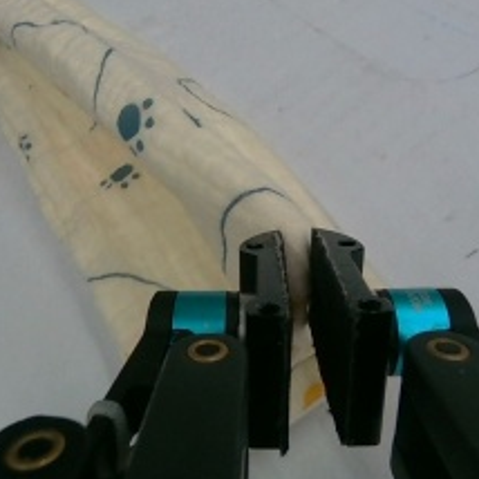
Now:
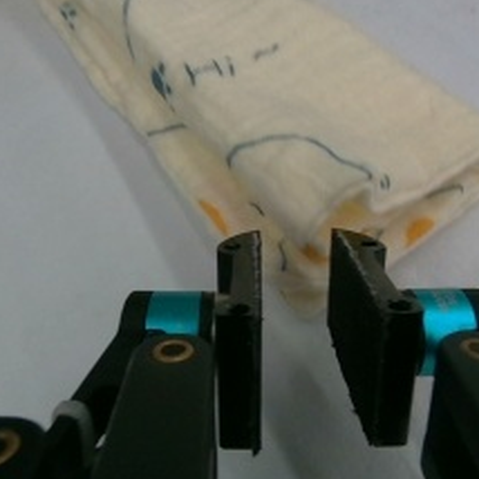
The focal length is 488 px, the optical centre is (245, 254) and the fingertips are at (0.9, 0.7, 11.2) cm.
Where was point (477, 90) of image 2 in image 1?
[382, 239]
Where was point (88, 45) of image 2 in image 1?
[41, 178]
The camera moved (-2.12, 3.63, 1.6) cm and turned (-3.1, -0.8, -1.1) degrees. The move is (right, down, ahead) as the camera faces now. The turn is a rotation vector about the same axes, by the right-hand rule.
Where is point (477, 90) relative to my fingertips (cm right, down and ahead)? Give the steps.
In image 1: (382, 239)
Lens distortion: small
Without the rotation = (382, 239) rotated by (3.1, 0.8, 1.1) degrees = (390, 215)
Shift in y = 215 − 90 = 125 px
Pixels from centre = 215 − 254 = -39 px
Depth = (focal length × move down − pixels from centre × move ahead) / shift = (488 × 3.63 − (-39) × 1.6) / 125 = (1771.44 − (-62.4)) / 125 = 1833.84 / 125 = 14.7 cm
Right of the camera = (x − centre x) × depth / focal length = (477 − 245) × 14.7 / 488 = 7.0 cm
Down from the camera = (y − centre y) × depth / focal length = (90 − 254) × 14.7 / 488 = -4.9 cm
From the fingertips = (right, down, depth) − fingertips = (7.0, -4.9, 14.7) − (0.9, 0.7, 11.2) = (6.1, -5.6, 3.5) cm
Between the fingers? no
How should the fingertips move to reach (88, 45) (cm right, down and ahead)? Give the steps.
In image 1: (41, 178)
Lens distortion: small
Without the rotation = (41, 178) rotated by (3.1, 0.8, 1.1) degrees = (49, 147)
Shift in y = 147 − 45 = 102 px
Pixels from centre = 147 − 254 = -107 px
Depth = (focal length × move down − pixels from centre × move ahead) / shift = (488 × 3.63 − (-107) × 1.6) / 102 = (1771.44 − (-171.2)) / 102 = 1942.64 / 102 = 19.0 cm
Right of the camera = (x − centre x) × depth / focal length = (88 − 245) × 19.0 / 488 = -6.1 cm
Down from the camera = (y − centre y) × depth / focal length = (45 − 254) × 19.0 / 488 = -8.1 cm
From the fingertips = (right, down, depth) − fingertips = (-6.1, -8.1, 19.0) − (0.9, 0.7, 11.2) = (-7.0, -8.8, 7.8) cm
Between the fingers? no
